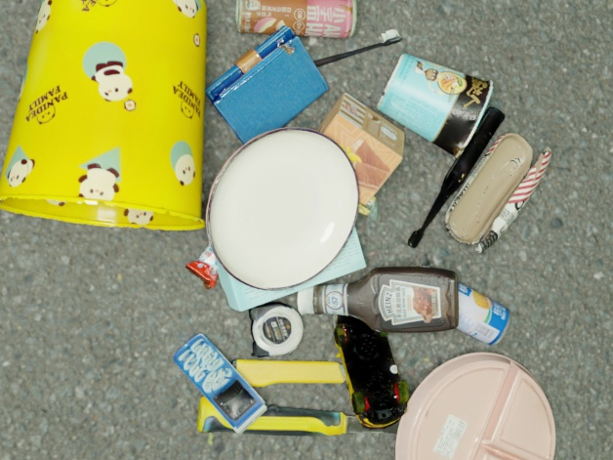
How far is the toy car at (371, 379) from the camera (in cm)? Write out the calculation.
Opposite edges: (350, 316), (380, 428)
Physical size: about 14.4 cm
Size in the image = sqrt((380 - 350)^2 + (428 - 316)^2) = 116 px
Focal length: about 900 px
Depth = focal length * physical size / size in the image = 900 * 14.4 / 116 = 111.7 cm
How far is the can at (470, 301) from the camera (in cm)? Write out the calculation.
Opposite edges: (428, 268), (509, 322)
Physical size: about 12.3 cm
Size in the image = sqrt((509 - 428)^2 + (322 - 268)^2) = 97 px
Depth = focal length * physical size / size in the image = 900 * 12.3 / 97 = 114.1 cm
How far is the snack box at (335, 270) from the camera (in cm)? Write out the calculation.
Opposite edges: (223, 289), (363, 254)
Physical size: about 17.7 cm
Size in the image = sqrt((363 - 223)^2 + (289 - 254)^2) = 144 px
Depth = focal length * physical size / size in the image = 900 * 17.7 / 144 = 110.6 cm
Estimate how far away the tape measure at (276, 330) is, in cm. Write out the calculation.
Opposite edges: (249, 329), (303, 329)
Physical size: about 6.7 cm
Size in the image = 303 - 249 = 54 px
Depth = focal length * physical size / size in the image = 900 * 6.7 / 54 = 111.7 cm
